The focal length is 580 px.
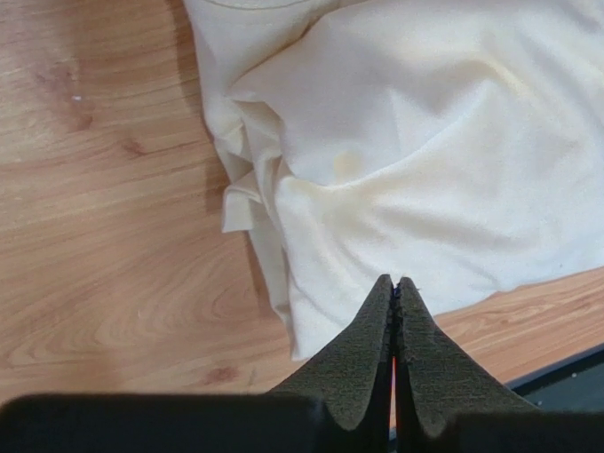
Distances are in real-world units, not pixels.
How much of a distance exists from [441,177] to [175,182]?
0.354ft

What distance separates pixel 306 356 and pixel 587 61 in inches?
7.19

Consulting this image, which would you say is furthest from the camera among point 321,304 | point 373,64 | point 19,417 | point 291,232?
point 321,304

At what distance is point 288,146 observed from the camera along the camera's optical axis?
0.197 metres

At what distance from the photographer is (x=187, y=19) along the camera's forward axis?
0.678 ft

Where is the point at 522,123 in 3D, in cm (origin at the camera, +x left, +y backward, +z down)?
(-8.8, -22.0, -4.2)

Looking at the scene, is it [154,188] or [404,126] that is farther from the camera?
[154,188]

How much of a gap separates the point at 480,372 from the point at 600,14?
182mm

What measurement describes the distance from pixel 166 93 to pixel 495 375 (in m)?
0.315

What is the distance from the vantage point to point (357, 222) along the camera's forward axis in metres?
0.238

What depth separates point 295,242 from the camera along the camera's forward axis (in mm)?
232

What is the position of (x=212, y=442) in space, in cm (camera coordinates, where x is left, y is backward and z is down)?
(0.5, -3.3, 1.2)

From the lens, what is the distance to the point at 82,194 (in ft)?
0.772

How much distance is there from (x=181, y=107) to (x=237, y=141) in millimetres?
24

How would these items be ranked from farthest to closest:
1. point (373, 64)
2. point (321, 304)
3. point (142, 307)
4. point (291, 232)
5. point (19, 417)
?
point (142, 307), point (321, 304), point (291, 232), point (373, 64), point (19, 417)

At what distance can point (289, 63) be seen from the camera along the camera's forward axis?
0.644 ft

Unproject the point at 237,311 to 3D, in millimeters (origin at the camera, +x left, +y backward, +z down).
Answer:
(31, -296, 42)

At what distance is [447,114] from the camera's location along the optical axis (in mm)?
200

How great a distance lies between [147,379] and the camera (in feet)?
1.003

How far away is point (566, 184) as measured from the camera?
0.242m

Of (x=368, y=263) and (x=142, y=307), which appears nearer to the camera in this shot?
(x=368, y=263)

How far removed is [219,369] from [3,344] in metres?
0.099

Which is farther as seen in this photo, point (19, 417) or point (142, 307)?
point (142, 307)
